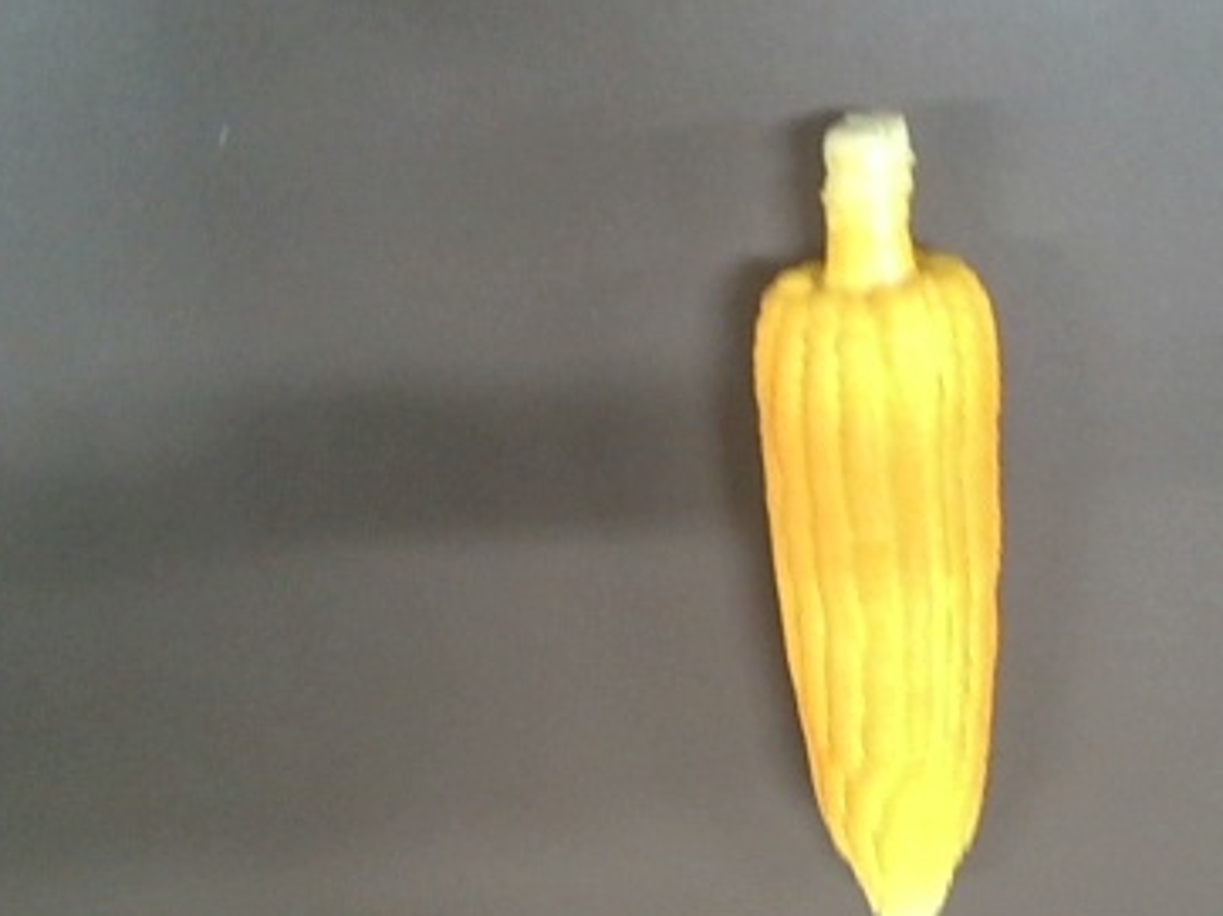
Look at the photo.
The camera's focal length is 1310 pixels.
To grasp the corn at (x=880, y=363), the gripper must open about 5.0 cm.
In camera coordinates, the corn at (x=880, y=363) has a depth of 26.3 cm.
